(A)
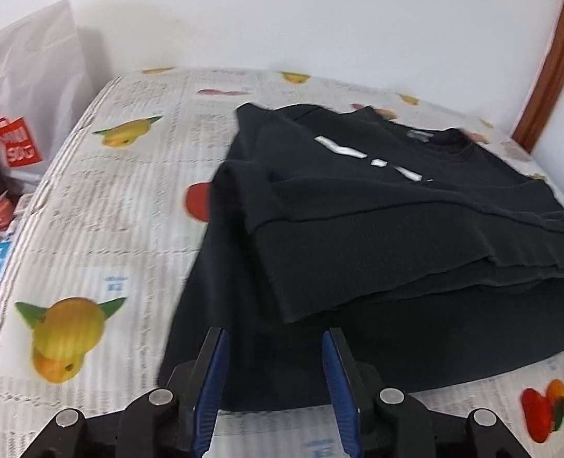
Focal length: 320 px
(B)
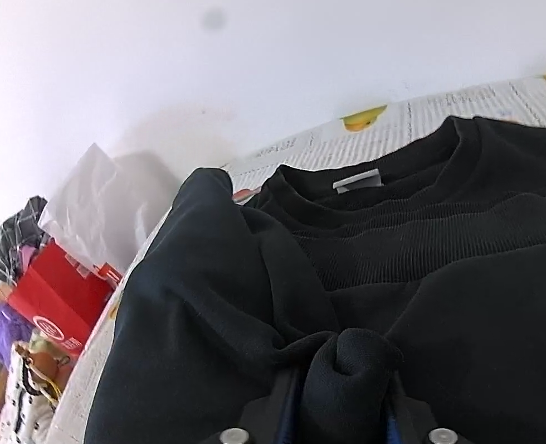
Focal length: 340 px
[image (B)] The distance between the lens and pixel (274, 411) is 8.2 centimeters.
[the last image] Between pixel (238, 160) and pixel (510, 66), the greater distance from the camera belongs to pixel (238, 160).
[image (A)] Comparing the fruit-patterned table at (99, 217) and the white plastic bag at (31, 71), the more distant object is the white plastic bag.
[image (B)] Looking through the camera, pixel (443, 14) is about 28.2 centimeters away.
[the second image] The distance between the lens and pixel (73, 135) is 57.1 centimeters.
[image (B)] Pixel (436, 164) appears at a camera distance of 21.7 centimeters.
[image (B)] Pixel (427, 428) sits 6.8 centimeters from the camera.
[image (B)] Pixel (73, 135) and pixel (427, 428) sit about 70.1 centimeters from each other.
